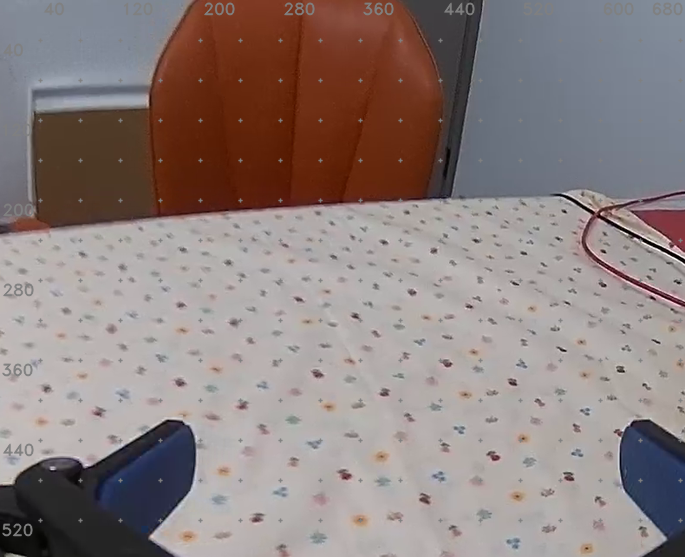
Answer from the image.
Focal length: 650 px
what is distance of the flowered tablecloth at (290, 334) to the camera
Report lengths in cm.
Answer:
45.6 cm
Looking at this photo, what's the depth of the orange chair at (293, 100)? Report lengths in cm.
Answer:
108.9 cm
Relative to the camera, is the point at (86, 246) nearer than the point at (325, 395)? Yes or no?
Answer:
No
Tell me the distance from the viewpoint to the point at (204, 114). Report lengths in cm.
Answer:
101.9 cm
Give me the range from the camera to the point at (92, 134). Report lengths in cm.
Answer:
173.3 cm
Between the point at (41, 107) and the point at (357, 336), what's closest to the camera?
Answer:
The point at (357, 336)
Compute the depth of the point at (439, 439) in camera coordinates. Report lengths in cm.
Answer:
37.5 cm
